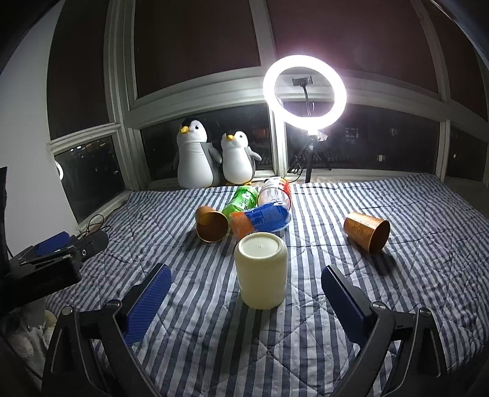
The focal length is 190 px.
[request] What width must the gripper clear to close on the cream cup seen at (261,270), in centimeters?
[reply] Around 6.8 centimetres
[request] Which one's nearer, the cream cup seen at (261,270) or the copper cup seen at (211,227)?
[reply] The cream cup
[request] Depth-wise, which is further back, the blue-and-orange bottle seen at (262,221) or the green bottle seen at (241,198)?
[reply] The green bottle
